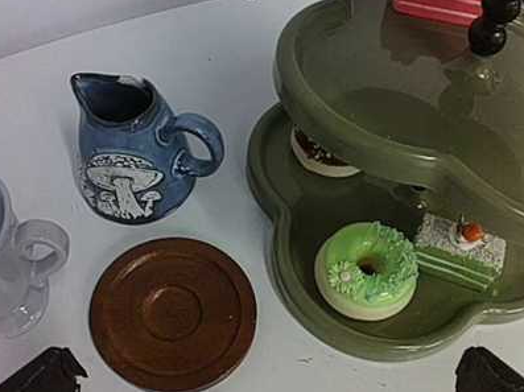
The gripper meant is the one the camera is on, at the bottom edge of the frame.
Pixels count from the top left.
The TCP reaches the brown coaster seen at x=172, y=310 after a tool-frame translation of 2.5 inches to the left, 5.0 inches down and 5.6 inches forward.
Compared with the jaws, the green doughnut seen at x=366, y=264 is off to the right.
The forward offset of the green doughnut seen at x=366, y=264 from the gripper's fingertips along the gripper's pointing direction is 6.7 inches.
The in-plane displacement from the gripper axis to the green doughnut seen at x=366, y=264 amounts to 2.6 inches to the right and 4.3 inches down.
